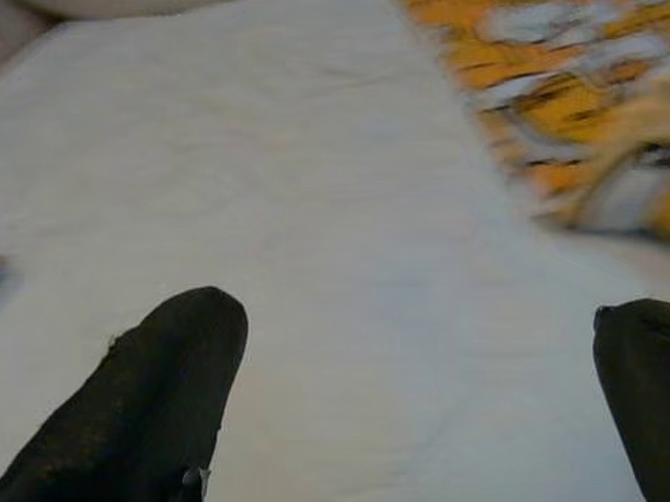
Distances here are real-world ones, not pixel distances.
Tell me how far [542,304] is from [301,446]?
0.638 ft

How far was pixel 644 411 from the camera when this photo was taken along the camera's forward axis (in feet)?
0.26

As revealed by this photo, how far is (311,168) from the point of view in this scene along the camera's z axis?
58.0 centimetres

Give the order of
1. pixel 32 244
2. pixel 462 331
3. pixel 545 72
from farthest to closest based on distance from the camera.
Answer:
pixel 545 72, pixel 32 244, pixel 462 331

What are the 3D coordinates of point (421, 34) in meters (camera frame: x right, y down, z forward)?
(0.131, -0.326, 0.839)

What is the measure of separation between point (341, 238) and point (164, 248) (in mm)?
160

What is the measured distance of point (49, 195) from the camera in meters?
0.61

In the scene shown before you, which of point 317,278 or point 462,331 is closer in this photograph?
point 462,331

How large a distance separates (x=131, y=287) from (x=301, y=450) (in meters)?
0.22

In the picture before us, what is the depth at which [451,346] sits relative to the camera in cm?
37.1

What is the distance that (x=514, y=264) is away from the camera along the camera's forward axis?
418 mm

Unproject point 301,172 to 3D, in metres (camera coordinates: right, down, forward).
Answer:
(-0.033, -0.080, 0.575)

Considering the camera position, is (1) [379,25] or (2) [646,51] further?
(1) [379,25]

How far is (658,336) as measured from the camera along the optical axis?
0.08m

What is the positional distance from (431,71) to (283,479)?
0.57 m

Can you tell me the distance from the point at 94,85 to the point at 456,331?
73.8 cm

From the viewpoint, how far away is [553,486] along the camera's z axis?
299 mm

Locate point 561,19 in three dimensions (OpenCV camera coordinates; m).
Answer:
(0.327, -0.333, 0.786)

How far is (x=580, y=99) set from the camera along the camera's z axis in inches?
22.29

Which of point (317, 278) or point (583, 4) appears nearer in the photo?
point (317, 278)

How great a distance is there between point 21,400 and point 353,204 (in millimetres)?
301

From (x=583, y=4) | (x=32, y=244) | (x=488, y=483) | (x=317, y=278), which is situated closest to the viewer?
(x=488, y=483)

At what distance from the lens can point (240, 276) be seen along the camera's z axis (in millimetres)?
458
